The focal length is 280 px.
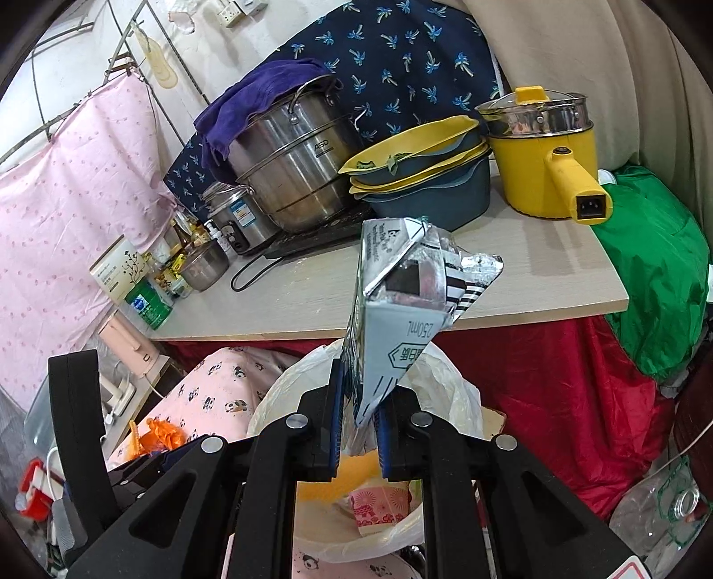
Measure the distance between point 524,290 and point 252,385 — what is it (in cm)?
42.8

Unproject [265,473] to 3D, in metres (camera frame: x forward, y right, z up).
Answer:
(0.055, -0.023, -0.042)

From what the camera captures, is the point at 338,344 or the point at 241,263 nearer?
the point at 338,344

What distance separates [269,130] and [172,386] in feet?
2.724

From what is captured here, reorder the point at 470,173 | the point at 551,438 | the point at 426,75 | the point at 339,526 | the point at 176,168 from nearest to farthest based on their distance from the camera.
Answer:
the point at 339,526
the point at 470,173
the point at 551,438
the point at 426,75
the point at 176,168

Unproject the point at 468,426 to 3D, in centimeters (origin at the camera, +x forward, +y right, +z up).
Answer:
(18.6, 8.5, -9.8)

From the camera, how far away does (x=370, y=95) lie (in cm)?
62.8

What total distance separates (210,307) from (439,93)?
0.793 meters

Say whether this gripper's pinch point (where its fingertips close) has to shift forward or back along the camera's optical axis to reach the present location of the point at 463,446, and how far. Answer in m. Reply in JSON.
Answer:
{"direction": "back", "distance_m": 0.065}

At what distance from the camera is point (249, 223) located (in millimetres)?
730

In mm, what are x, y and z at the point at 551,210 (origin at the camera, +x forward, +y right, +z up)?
(291, 259, 119)

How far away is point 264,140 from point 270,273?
0.299 metres

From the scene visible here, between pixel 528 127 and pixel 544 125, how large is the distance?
2.3 centimetres

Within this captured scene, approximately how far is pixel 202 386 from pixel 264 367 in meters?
0.137

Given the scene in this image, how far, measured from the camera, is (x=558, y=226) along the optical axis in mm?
287

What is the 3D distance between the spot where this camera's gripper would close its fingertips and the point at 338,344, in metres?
0.213

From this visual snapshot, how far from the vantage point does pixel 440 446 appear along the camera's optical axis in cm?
6.5

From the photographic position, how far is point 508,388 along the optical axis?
1.404 ft

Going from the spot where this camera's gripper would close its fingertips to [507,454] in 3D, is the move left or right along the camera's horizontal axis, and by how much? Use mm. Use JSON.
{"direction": "right", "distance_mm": 39}

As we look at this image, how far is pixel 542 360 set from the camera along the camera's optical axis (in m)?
0.363

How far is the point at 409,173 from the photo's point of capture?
311mm

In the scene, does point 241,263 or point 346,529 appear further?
point 241,263

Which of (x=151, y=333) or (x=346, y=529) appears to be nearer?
(x=346, y=529)

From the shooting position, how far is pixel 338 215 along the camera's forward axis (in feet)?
1.762

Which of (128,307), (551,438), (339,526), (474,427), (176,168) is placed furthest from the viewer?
(176,168)

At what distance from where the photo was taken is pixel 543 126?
22.3 cm

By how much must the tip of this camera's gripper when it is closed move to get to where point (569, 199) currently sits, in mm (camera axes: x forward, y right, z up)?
(44, 178, 121)
